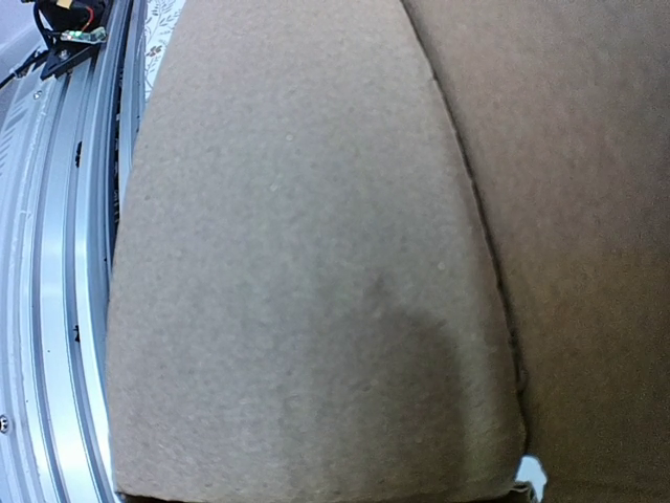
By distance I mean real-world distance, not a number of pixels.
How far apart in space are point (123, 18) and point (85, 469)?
15.71 inches

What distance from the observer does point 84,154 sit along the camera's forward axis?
18.7 centimetres

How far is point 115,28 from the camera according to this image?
264 mm

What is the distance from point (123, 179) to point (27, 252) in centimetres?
7.7

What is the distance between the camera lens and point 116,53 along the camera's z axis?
24.4cm

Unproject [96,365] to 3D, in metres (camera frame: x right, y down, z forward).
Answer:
(-0.109, 0.053, 0.132)

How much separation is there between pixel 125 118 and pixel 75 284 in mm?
122

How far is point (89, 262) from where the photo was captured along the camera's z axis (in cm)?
15.5

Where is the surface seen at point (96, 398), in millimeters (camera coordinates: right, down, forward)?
(-107, 67, 125)

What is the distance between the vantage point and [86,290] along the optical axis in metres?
0.147

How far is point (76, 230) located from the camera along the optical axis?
16.2 cm

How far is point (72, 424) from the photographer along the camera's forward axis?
0.119 m

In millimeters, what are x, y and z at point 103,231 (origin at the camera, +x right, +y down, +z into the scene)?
(-129, -10, 169)

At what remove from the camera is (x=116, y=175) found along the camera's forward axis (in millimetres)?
191

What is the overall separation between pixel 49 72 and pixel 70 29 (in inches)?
1.91

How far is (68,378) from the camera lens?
0.128 metres
